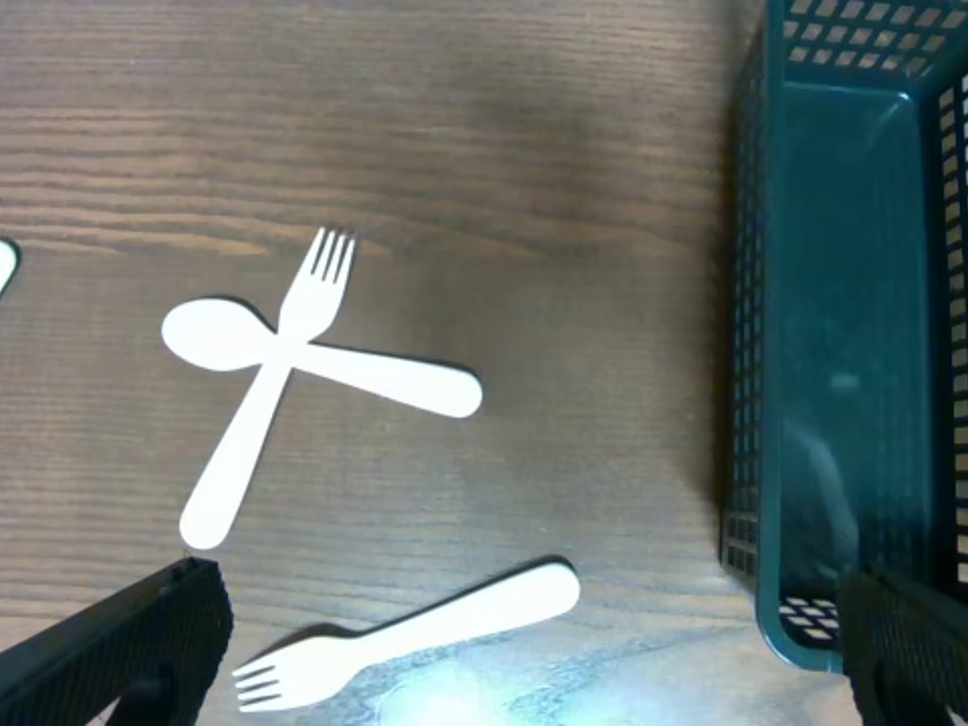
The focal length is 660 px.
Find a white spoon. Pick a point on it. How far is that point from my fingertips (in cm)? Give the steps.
Where the fingertips would meet: at (516, 596), depth ≈ 9.5 cm
White spoon: at (216, 333), depth ≈ 32.1 cm
Ahead = object depth - fingertip depth = 32.1 - 9.5 = 22.6 cm
Right of the fingertips ≈ -15.0 cm
Down from the fingertips ≈ -4.9 cm
Distance = √(ahead² + right² + down²) = √(22.6² + (-15.0)² + (-4.9)²) = 27.6 cm
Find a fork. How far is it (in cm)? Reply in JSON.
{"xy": [305, 672], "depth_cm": 29.2}
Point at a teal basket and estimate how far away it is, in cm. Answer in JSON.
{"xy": [918, 460], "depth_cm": 31.9}
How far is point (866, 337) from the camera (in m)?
0.33
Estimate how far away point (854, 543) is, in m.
0.31
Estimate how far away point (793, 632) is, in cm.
23.3
